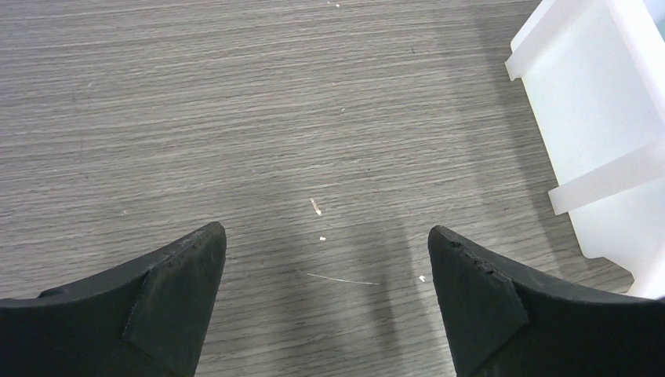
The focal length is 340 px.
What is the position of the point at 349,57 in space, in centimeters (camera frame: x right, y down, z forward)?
(1.1, -8.6, 22.0)

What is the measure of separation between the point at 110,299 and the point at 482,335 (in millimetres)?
95

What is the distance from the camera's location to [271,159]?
0.193m

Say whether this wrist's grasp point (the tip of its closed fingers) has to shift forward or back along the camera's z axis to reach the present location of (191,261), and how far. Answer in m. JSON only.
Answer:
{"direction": "back", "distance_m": 0.037}

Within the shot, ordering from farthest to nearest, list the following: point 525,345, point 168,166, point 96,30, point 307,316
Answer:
point 96,30, point 168,166, point 307,316, point 525,345

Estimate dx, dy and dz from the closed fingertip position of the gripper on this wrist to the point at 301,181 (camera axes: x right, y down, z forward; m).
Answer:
(-0.015, -0.023, 0.040)

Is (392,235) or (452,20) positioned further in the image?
(452,20)

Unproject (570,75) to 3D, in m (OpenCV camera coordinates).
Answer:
(0.126, -0.061, 0.178)

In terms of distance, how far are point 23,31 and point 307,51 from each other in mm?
179

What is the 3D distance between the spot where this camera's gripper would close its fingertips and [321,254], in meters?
0.032

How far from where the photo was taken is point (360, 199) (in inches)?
7.42

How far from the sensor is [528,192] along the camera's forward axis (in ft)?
0.643

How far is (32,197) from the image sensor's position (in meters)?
0.178

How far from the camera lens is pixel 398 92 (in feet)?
0.700

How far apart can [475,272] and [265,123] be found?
144 mm

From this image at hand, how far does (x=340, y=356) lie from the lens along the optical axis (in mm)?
161

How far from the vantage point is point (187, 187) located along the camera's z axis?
0.605 ft

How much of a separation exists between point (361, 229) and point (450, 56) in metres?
0.135

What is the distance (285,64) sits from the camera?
21.5 centimetres

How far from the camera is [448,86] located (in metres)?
0.217

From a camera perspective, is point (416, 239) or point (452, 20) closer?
point (416, 239)

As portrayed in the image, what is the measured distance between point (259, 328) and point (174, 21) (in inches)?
7.84

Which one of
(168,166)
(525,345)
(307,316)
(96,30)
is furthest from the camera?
(96,30)

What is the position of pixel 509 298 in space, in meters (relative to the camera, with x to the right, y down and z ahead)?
(0.043, 0.026, 0.082)

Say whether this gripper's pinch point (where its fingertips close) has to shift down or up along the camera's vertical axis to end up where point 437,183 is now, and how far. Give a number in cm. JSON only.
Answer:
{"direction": "up", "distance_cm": 2.2}

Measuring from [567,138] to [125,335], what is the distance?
21.8 cm

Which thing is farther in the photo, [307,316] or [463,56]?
[463,56]
